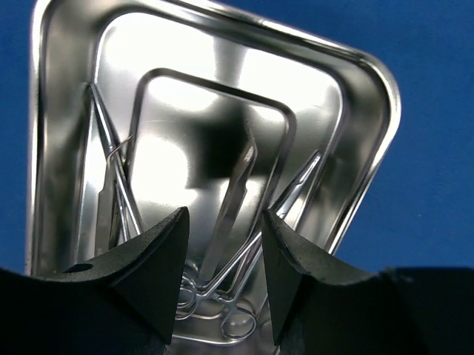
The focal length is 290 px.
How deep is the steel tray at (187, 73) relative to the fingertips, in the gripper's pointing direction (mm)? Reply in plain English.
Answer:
The approach depth from the fingertips to the steel tray at (187, 73) is about 66mm.
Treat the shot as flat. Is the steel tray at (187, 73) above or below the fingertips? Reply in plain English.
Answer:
In the shot, the steel tray at (187, 73) is above the fingertips.
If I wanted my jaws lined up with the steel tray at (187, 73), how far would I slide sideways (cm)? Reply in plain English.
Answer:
Centering the tool tip on the steel tray at (187, 73) calls for a sideways translation of 2.3cm left.
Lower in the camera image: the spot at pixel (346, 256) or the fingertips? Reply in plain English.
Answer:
In the camera image, the spot at pixel (346, 256) appears lower than the fingertips.
